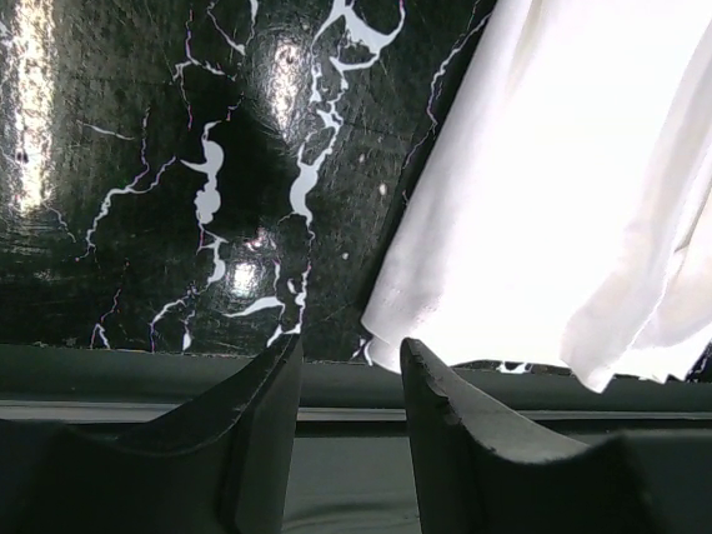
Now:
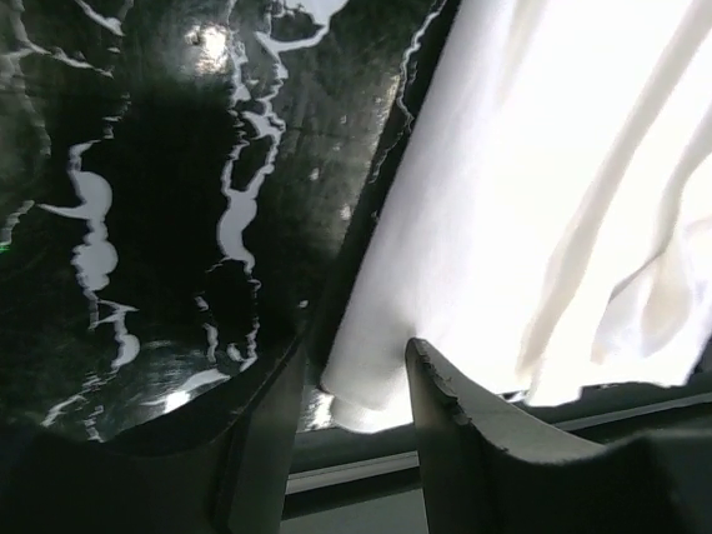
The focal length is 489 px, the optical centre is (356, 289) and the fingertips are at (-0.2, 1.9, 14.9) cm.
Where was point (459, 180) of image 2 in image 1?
[473, 173]
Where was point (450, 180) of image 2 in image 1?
[466, 172]
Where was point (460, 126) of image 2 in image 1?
[473, 133]
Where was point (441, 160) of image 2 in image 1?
[459, 157]
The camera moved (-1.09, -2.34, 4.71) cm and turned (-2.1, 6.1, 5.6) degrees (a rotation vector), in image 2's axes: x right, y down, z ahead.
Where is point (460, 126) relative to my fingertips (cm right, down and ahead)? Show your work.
Same point in image 1: (473, 133)
Lens distortion: small
Corrected for the turn = (473, 133) rotated by (2.1, -6.1, -5.6) degrees = (404, 108)
Shift in x = 404 - 460 = -56 px
Pixels from centre = 404 - 356 = 48 px
Depth = (focal length * move right - pixels from centre * move ahead) / shift = (489 * (-1.09) - 48 * 4.71) / (-56) = (-533.01 - 226.08) / (-56) = -759.09 / (-56) = 13.6 cm
Right of the camera = (x - centre x) * depth / focal length = (460 - 356) * 13.6 / 489 = 2.9 cm
Down from the camera = (y - centre y) * depth / focal length = (126 - 289) * 13.6 / 489 = -4.5 cm
From the fingertips = (right, down, depth) - fingertips = (2.9, -4.5, 13.6) - (-0.2, 1.9, 14.9) = (3.1, -6.4, -1.3) cm
Between the fingers? no
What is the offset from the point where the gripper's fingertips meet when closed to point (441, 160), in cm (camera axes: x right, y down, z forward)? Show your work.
Same point in image 1: (459, 157)
Lens distortion: small
Corrected for the turn = (459, 157) rotated by (2.1, -6.1, -5.6) degrees = (392, 133)
Shift in x = 392 - 441 = -49 px
Pixels from centre = 392 - 356 = 36 px
Depth = (focal length * move right - pixels from centre * move ahead) / shift = (489 * (-1.09) - 36 * 4.71) / (-49) = (-533.01 - 169.56) / (-49) = -702.57 / (-49) = 14.3 cm
Right of the camera = (x - centre x) * depth / focal length = (441 - 356) * 14.3 / 489 = 2.5 cm
Down from the camera = (y - centre y) * depth / focal length = (160 - 289) * 14.3 / 489 = -3.8 cm
From the fingertips = (right, down, depth) - fingertips = (2.5, -3.8, 14.3) - (-0.2, 1.9, 14.9) = (2.7, -5.7, -0.6) cm
Between the fingers? no
